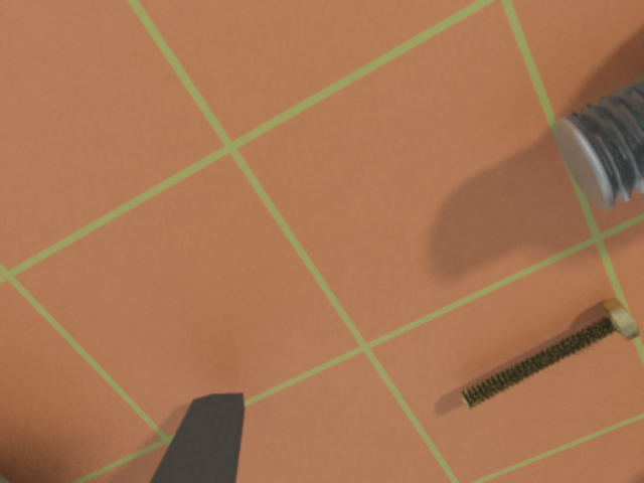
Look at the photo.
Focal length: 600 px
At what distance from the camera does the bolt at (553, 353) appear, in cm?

It's 10.5cm away.

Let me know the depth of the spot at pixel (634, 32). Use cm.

8.5cm or so.

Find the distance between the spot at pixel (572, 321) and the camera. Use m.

Approximately 0.108m.

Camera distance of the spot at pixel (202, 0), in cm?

I'd say 8.1cm.

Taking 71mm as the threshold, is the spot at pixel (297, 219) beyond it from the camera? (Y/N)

Y

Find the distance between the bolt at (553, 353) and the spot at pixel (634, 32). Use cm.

5.4cm or so.

